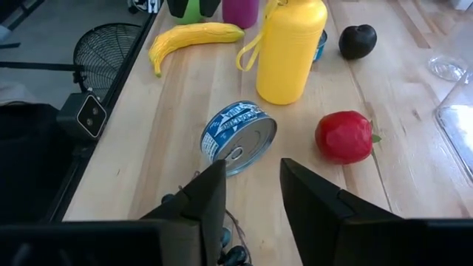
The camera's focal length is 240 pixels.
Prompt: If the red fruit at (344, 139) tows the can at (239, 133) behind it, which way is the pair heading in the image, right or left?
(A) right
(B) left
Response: A

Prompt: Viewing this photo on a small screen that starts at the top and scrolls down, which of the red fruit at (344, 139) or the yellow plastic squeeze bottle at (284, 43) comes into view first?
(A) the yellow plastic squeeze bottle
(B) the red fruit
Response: A

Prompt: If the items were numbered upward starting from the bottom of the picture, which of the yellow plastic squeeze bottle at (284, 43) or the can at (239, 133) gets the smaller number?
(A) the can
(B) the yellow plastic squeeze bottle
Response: A

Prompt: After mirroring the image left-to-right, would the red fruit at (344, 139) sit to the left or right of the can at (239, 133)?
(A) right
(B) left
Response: B

